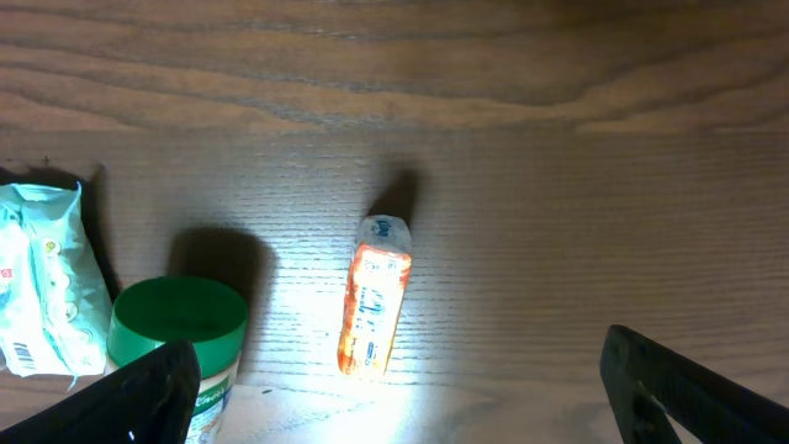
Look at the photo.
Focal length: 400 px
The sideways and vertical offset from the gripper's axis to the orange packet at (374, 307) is 1 centimeter left and 5 centimeters down.
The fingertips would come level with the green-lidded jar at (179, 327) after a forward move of 9 centimeters.
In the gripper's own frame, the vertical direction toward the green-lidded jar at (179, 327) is down.
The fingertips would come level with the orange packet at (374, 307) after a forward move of 8 centimeters.
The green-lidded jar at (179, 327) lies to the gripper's left.
